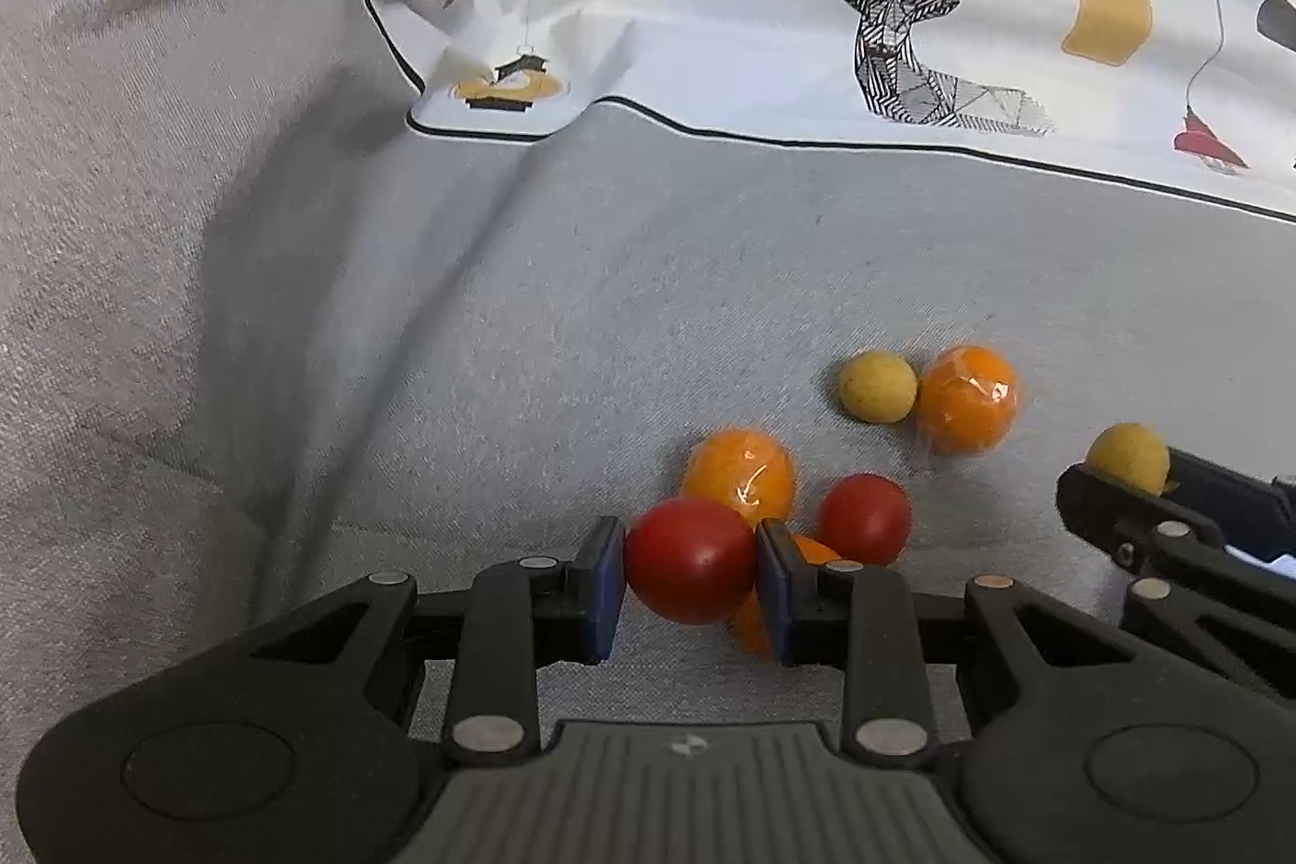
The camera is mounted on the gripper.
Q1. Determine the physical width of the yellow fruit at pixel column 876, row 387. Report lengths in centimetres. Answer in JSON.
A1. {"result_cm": 3.0}

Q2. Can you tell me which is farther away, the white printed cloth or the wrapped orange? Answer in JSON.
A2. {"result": "white printed cloth"}

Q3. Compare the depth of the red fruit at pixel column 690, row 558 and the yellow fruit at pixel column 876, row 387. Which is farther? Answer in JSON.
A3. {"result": "yellow fruit"}

